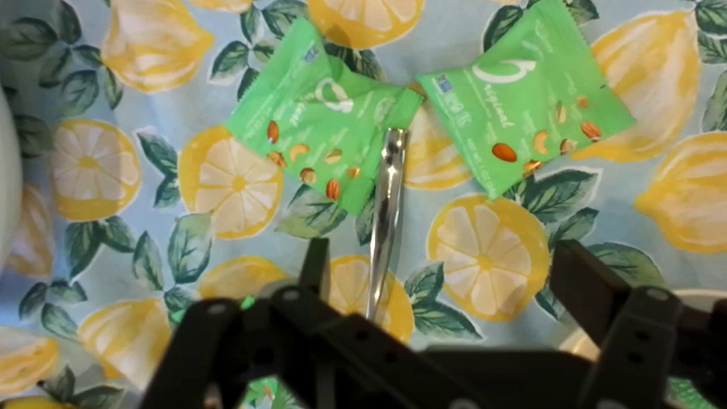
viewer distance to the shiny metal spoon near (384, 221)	0.273 m.
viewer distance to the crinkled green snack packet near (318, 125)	0.255 m.
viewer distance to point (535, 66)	0.227 m.
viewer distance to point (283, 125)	0.255 m.
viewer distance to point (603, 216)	0.250 m.
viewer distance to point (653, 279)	0.250 m.
